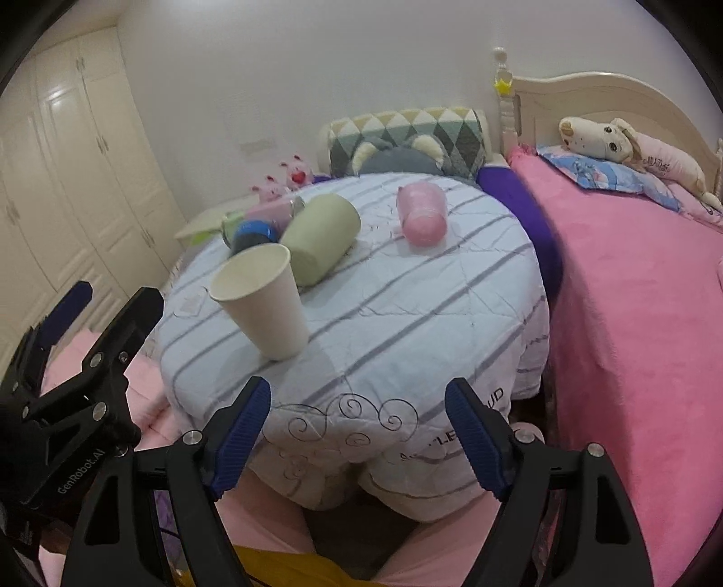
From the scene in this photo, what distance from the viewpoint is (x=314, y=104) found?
1072mm

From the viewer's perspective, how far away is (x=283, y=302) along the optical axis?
0.20m

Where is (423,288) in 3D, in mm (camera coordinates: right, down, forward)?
(65, -20, 264)

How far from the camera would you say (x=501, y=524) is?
4.2 centimetres

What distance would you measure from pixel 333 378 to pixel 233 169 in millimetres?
1713

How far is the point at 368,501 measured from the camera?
354mm

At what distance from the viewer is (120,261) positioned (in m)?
1.34

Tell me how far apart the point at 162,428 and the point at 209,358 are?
0.47m

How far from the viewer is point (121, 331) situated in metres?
0.09

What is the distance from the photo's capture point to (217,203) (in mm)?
1676

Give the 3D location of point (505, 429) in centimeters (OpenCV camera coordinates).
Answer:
(4.8, 3.9, 7.5)

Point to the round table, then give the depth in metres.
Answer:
(407, 343), 0.221 metres

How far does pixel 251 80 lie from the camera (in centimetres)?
99.8

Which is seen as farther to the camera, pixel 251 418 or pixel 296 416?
pixel 296 416

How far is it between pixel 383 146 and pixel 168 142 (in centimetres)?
156.7

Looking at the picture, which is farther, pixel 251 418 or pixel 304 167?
pixel 304 167

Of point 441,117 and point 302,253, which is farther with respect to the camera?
point 441,117

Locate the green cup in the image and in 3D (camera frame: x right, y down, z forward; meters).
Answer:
(322, 237), at (-0.036, -0.076, 0.291)

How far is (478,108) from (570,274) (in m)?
0.90
